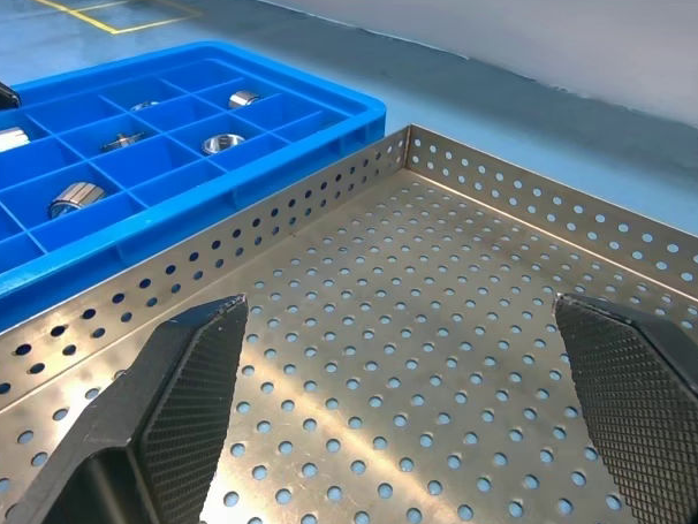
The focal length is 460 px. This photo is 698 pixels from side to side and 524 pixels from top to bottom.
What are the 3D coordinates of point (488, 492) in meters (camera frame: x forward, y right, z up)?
(0.215, 0.066, -0.109)

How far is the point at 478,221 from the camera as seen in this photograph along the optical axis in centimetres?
37.3

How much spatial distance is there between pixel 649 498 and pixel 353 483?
164 millimetres

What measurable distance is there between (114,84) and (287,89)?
168 mm

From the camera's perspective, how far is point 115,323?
26.1 centimetres

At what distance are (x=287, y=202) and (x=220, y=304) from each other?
24.1 centimetres

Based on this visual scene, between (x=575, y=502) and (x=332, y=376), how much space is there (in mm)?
134

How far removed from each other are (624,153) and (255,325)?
0.436 m

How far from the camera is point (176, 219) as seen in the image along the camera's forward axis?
0.270 meters

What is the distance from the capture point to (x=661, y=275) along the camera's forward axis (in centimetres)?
32.4

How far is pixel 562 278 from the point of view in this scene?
33.0 centimetres

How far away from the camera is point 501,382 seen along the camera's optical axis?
26.2cm

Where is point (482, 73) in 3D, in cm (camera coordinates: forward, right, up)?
(64.6, 19.0, 27.2)

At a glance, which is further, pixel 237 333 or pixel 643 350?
pixel 237 333

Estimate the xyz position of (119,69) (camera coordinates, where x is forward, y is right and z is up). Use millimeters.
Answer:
(438, -225, 189)

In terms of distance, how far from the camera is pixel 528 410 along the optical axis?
252mm

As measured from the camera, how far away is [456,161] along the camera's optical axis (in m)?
0.388

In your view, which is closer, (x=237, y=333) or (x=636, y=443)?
(x=636, y=443)

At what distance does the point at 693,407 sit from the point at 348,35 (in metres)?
0.832

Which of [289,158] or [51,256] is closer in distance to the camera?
[51,256]

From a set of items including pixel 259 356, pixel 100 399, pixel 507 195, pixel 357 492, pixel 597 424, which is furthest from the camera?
pixel 507 195

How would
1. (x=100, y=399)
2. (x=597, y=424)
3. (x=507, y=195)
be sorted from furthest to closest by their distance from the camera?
(x=507, y=195) > (x=597, y=424) > (x=100, y=399)

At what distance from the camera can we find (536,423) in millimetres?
244
